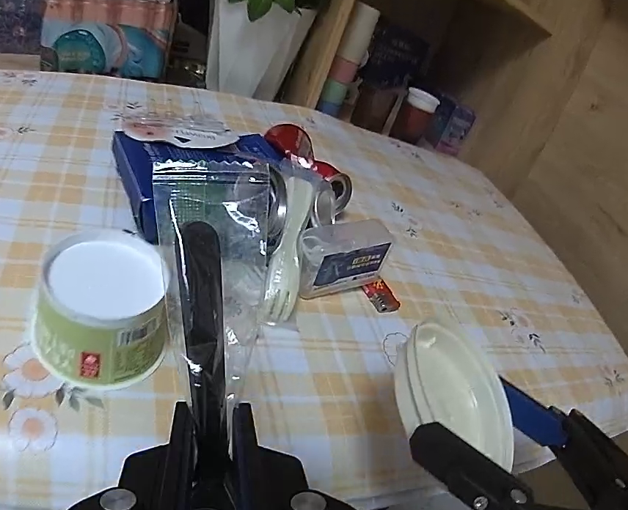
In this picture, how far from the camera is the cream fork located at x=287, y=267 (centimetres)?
Approximately 32.3cm.
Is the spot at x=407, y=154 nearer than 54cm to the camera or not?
No.
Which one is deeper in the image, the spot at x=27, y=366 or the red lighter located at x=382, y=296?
The red lighter located at x=382, y=296.
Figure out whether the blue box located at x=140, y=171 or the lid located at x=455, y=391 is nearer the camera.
The lid.
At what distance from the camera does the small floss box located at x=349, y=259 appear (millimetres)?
Approximately 339mm.
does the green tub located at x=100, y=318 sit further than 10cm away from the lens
Yes.
